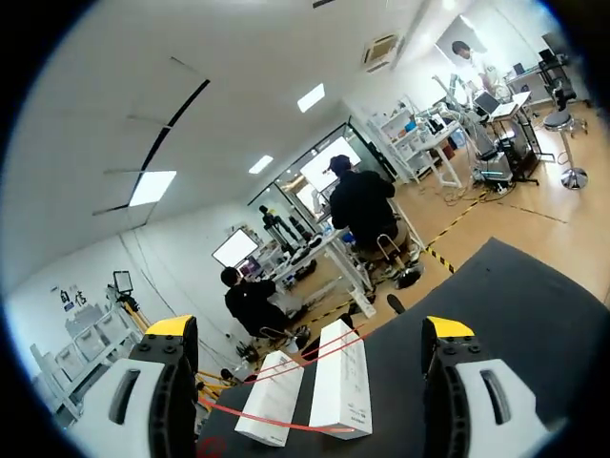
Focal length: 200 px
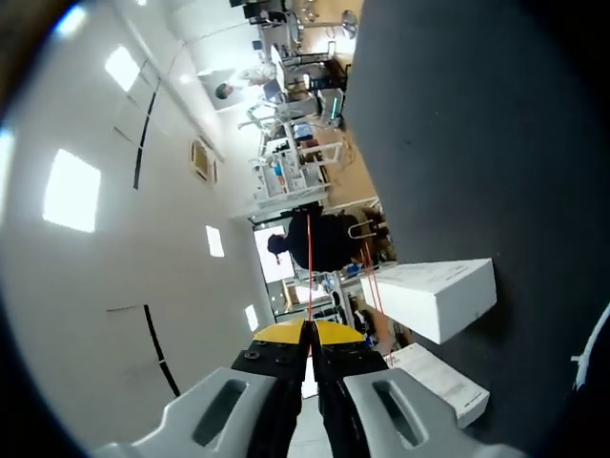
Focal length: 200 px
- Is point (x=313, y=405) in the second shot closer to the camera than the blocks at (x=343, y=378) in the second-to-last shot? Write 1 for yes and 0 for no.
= 0
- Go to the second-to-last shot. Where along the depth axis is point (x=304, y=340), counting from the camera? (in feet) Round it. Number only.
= 7
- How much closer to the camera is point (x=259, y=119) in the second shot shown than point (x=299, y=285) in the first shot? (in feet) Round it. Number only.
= 5
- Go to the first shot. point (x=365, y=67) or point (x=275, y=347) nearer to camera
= point (x=275, y=347)
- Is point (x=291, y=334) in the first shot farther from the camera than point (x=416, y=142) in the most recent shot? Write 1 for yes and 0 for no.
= 1
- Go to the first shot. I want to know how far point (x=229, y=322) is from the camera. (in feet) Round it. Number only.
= 9
